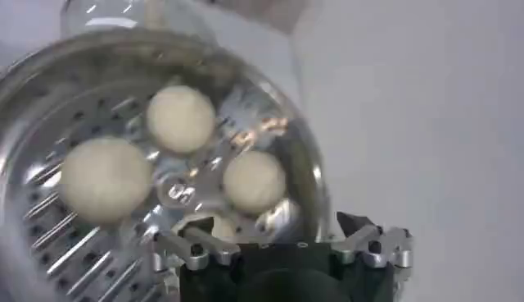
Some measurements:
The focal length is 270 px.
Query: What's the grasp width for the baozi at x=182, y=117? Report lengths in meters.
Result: around 0.070 meters
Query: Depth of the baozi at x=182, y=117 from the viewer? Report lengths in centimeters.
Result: around 27.1 centimeters
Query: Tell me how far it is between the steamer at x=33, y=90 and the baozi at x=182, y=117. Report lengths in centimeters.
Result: around 12.1 centimeters
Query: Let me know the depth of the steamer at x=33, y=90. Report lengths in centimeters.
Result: around 21.6 centimeters
